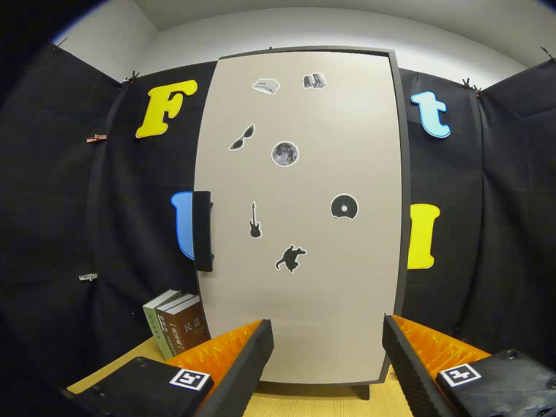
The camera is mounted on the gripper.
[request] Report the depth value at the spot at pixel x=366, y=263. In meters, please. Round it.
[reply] ~0.35 meters.
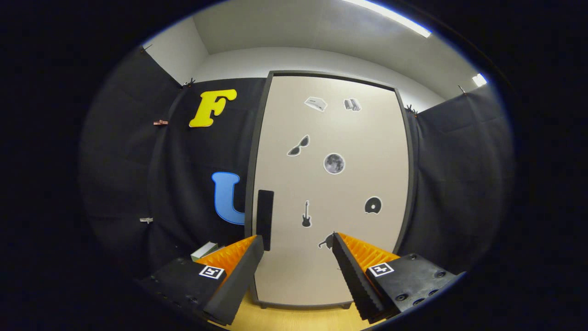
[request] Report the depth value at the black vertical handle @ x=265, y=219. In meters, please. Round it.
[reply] ~0.30 meters.
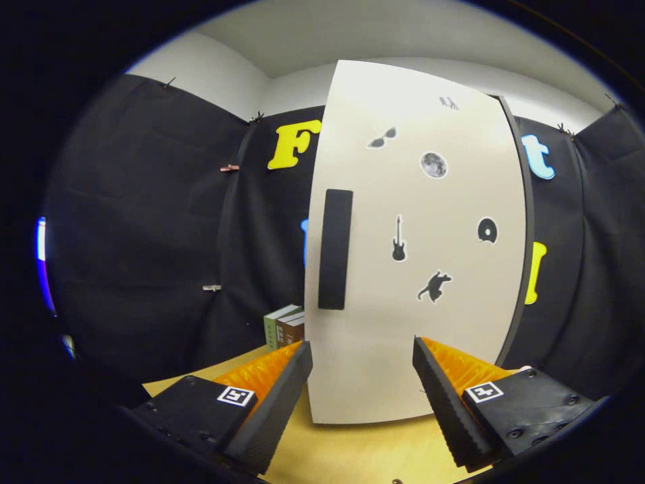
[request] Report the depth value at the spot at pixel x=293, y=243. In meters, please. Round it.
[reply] ~0.98 meters.
